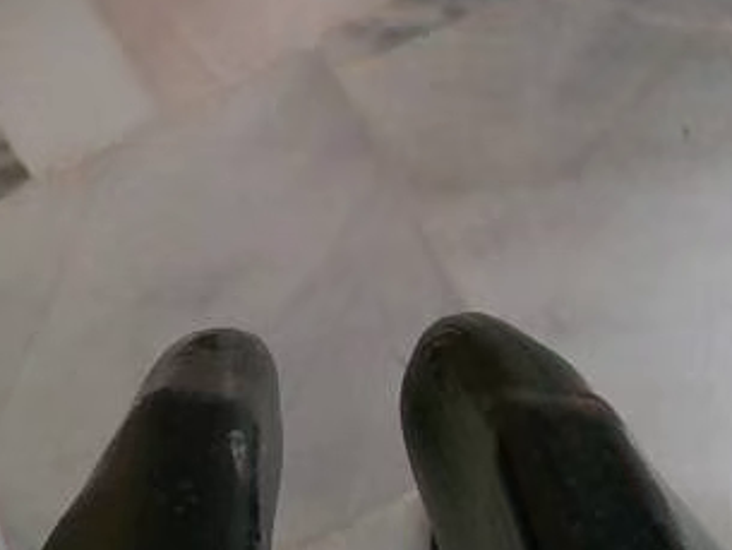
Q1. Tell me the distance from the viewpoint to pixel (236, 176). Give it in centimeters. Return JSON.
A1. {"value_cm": 71.7}

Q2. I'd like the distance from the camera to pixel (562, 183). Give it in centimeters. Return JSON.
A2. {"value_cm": 70.8}

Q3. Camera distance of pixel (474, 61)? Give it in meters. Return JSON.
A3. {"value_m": 0.723}

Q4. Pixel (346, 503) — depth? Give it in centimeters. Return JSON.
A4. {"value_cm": 67.7}

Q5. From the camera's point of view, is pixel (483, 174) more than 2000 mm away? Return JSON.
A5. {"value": false}

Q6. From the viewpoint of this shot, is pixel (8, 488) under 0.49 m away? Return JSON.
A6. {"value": false}

